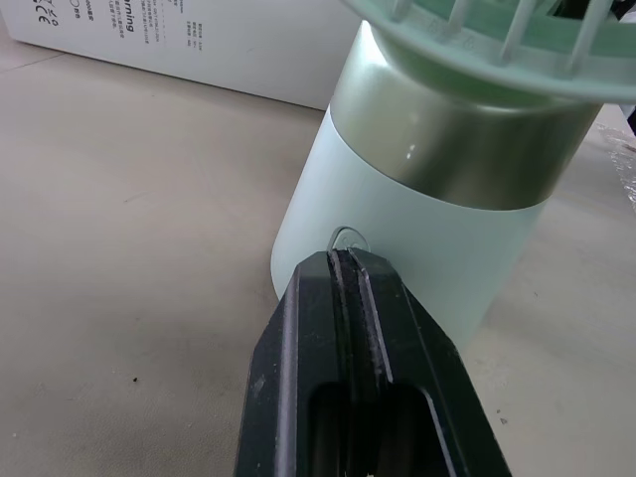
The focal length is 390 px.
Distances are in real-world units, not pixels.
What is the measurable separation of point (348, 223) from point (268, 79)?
0.536ft

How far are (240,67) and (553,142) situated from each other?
0.192 meters

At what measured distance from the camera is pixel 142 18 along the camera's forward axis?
21.9 cm

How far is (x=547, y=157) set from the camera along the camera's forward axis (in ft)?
0.289

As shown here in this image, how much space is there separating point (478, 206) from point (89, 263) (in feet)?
0.391

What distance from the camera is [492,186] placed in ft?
0.293

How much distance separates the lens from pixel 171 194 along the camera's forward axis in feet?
0.530

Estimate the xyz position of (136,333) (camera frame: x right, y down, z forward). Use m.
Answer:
(-0.053, 0.028, 0.114)

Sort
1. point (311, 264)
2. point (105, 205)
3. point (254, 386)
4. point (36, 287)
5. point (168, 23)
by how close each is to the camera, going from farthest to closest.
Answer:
point (168, 23) > point (105, 205) > point (36, 287) > point (311, 264) > point (254, 386)

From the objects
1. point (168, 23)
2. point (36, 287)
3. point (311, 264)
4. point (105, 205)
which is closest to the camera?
point (311, 264)

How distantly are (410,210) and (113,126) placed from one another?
0.163m

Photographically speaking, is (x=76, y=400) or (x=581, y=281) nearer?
(x=76, y=400)

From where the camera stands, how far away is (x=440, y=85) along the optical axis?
0.260ft

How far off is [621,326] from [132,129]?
0.234 meters

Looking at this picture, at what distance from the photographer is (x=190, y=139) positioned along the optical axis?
0.195 metres

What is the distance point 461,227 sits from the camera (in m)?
0.094

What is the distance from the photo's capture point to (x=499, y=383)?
125 millimetres

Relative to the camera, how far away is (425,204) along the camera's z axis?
0.092 meters

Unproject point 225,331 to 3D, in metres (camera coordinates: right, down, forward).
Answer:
(-0.028, 0.029, 0.120)

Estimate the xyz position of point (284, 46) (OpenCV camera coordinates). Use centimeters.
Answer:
(-1.9, -10.9, 22.1)

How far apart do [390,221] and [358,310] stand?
1.24 inches

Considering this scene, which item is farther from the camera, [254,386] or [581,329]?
[581,329]

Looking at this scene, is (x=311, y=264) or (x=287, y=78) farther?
(x=287, y=78)
